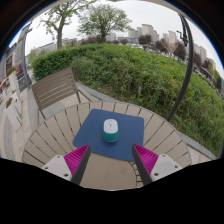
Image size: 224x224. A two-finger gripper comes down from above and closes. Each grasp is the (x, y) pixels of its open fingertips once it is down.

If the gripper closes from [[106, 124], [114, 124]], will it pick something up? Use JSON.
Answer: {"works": false, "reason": "too_narrow"}

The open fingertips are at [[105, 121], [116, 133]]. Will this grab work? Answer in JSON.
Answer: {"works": false, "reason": "finger_hits_object"}

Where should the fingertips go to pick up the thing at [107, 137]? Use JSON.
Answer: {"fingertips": [[101, 130], [120, 131]]}

